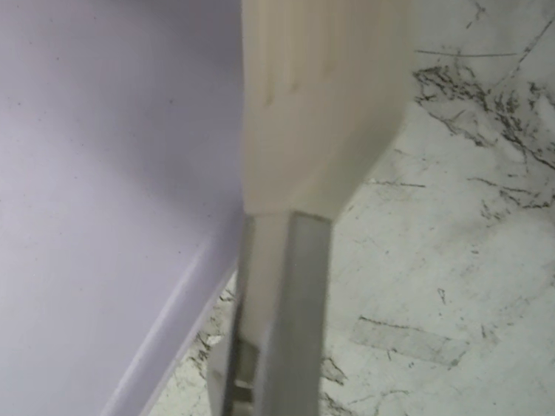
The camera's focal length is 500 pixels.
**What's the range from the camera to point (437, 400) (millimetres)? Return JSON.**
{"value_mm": 276}

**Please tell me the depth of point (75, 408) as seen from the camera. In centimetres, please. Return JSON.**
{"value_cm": 19.1}

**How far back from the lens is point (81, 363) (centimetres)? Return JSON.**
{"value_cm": 18.4}

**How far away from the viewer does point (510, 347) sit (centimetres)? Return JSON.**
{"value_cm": 28.0}

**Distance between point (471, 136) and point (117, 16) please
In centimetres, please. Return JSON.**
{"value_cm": 14.4}

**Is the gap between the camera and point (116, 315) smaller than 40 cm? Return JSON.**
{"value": true}

